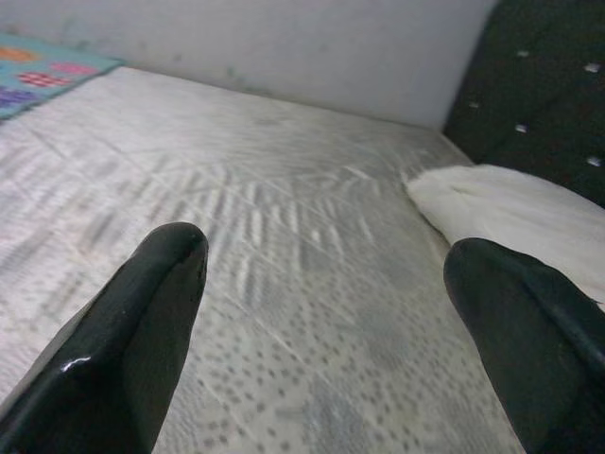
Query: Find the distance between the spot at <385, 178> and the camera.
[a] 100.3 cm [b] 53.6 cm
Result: [a] 100.3 cm
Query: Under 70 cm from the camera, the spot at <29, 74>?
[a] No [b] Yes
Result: [a] No
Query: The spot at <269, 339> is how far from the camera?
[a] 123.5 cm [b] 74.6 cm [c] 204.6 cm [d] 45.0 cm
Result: [d] 45.0 cm
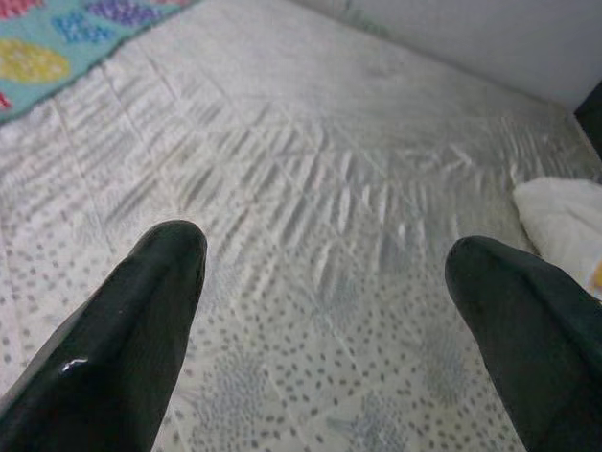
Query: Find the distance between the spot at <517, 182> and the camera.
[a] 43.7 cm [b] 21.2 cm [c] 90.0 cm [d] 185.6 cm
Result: [c] 90.0 cm
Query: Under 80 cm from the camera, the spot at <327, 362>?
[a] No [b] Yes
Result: [b] Yes
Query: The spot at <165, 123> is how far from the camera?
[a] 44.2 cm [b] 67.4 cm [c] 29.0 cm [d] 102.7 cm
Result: [b] 67.4 cm
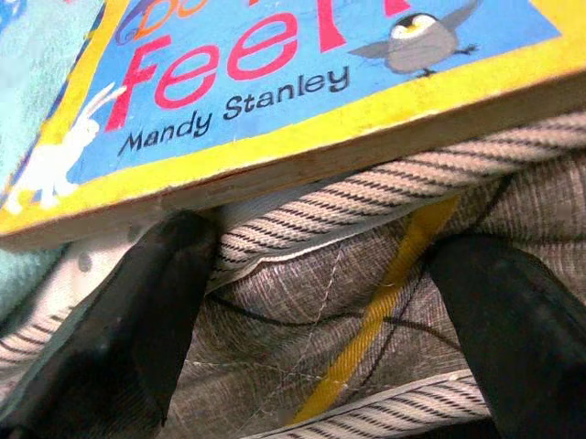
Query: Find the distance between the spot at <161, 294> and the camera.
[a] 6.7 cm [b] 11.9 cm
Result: [a] 6.7 cm
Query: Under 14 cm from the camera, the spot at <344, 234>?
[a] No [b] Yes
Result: [b] Yes
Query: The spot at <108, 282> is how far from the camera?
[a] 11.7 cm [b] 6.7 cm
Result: [b] 6.7 cm
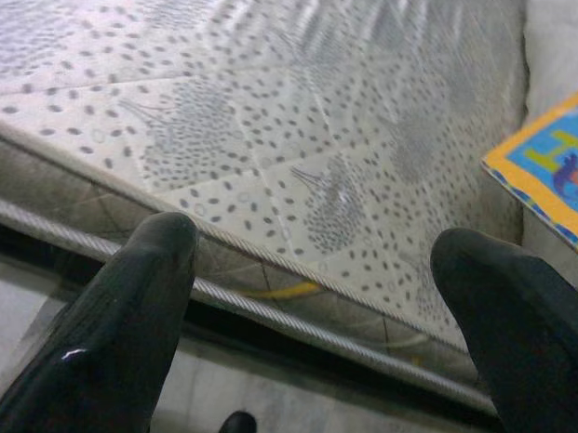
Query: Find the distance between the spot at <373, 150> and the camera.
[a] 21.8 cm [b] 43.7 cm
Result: [b] 43.7 cm
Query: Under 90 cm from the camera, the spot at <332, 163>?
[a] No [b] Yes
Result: [b] Yes
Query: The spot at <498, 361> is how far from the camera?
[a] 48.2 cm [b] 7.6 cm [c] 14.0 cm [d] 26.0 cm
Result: [b] 7.6 cm
